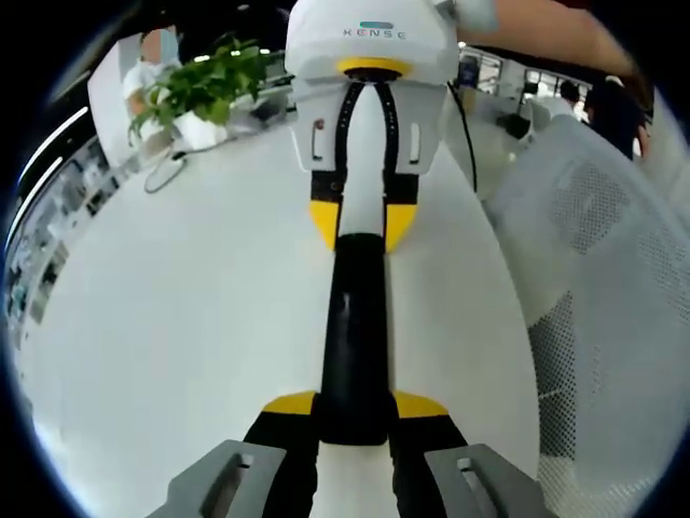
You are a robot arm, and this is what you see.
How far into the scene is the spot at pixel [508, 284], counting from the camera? Approx. 16.1 centimeters.
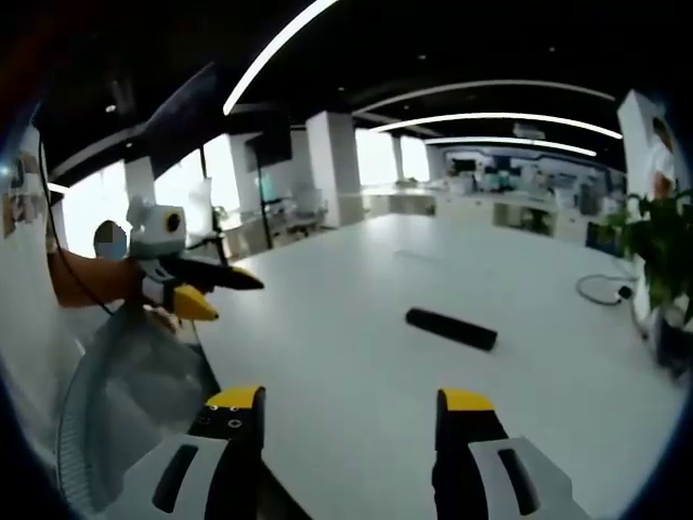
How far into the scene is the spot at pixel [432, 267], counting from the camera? Approx. 55.3 centimeters.
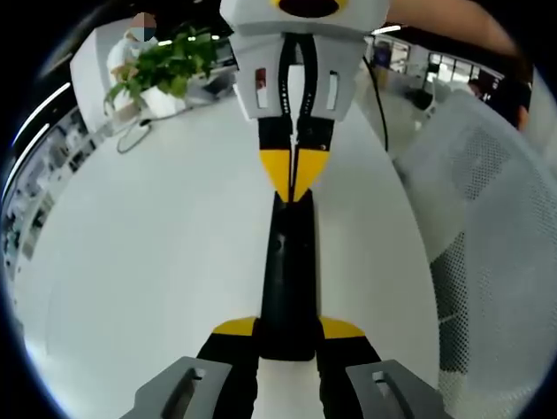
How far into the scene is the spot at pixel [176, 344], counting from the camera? Approx. 10.5 centimeters.
